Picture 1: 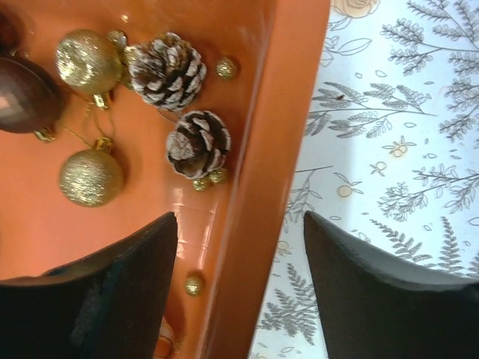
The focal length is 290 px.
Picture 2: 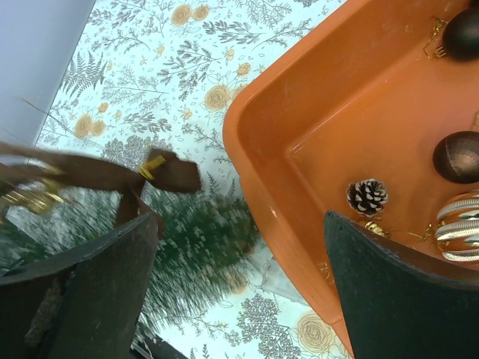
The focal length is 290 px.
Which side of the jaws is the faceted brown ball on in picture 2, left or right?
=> right
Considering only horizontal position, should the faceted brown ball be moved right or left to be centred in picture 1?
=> right
